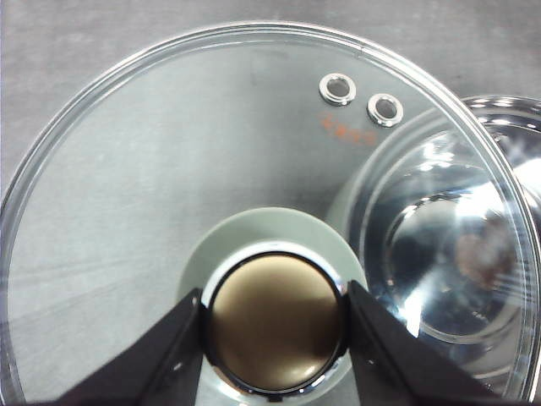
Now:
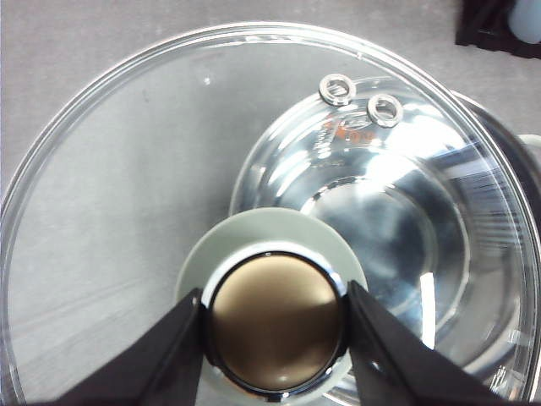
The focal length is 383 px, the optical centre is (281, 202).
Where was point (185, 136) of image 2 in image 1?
[286, 124]
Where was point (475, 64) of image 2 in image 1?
out of view
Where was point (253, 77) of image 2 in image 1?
[361, 76]
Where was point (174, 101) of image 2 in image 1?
[280, 88]
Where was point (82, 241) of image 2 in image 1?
[175, 209]
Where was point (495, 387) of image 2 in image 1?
out of view
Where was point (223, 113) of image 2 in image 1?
[326, 108]
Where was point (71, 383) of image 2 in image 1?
hidden
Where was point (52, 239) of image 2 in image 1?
[148, 202]
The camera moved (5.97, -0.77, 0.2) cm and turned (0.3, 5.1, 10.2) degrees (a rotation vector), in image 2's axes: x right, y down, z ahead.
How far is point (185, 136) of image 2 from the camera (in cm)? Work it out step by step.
Same point in image 1: (286, 124)
Lens distortion: small
Corrected for the turn = (286, 124) rotated by (-0.3, -5.1, -10.2) degrees = (238, 129)
Disparity in x = 238 − 185 = 53 px
Pixels from centre = 238 − 281 = -43 px
Depth = (focal length × move right − pixels from centre × move ahead) ÷ disparity = (383 × 5.97 − (-43) × 0.2) ÷ 53 = (2286.51 − (-8.6)) ÷ 53 = 2295.11 ÷ 53 = 43.3 cm
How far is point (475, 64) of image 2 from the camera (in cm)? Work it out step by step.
Same point in image 1: out of view, so can't triangulate
Estimated depth ≈ 46.8 cm
